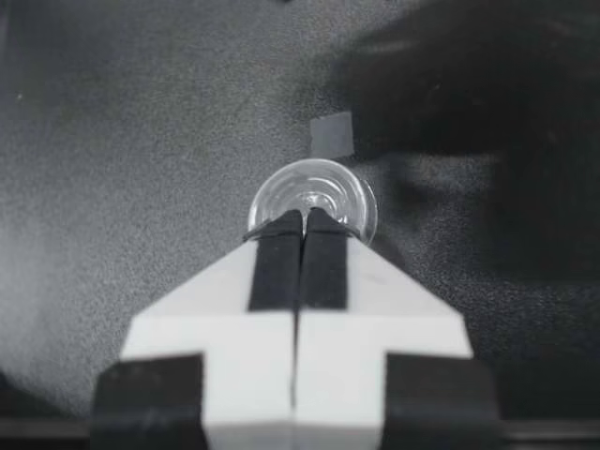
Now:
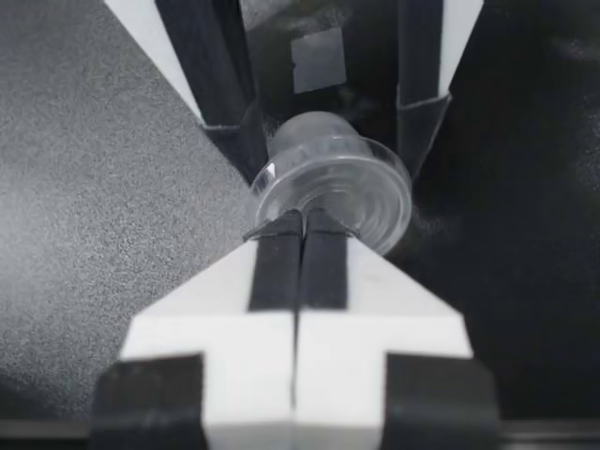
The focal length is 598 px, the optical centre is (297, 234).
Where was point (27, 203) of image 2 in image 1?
[82, 246]
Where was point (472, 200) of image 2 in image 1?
[452, 250]
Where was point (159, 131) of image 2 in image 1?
[198, 189]
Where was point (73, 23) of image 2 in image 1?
[129, 99]
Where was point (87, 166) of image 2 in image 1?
[135, 216]
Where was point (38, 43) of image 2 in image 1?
[99, 114]
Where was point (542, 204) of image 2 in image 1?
[508, 255]
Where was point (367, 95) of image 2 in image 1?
[370, 165]
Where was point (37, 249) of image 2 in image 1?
[89, 284]
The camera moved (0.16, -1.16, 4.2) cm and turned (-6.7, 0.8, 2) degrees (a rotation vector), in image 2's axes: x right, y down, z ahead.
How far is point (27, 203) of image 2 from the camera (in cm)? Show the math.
In image 1: (82, 246)
Lens distortion: small
With the camera's turn undone = (82, 246) rotated by (6.7, -0.8, -2) degrees = (71, 184)
Disparity in x = 71 − 27 = 44 px
Pixels from centre = 71 − 297 = -226 px
Depth = (focal length × move right − pixels from centre × move ahead) / disparity = (598 × 0.16 − (-226) × 4.2) / 44 = (95.68 − (-949.2)) / 44 = 1044.88 / 44 = 23.7 cm
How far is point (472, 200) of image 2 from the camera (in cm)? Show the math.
In image 1: (452, 250)
Lens distortion: small
With the camera's turn undone = (452, 250) rotated by (6.7, -0.8, -2) degrees = (443, 175)
Disparity in x = 443 − 472 = -29 px
Pixels from centre = 443 − 297 = 146 px
Depth = (focal length × move right − pixels from centre × move ahead) / disparity = (598 × 0.16 − 146 × 4.2) / (-29) = (95.68 − 613.2) / (-29) = -517.52 / (-29) = 17.8 cm
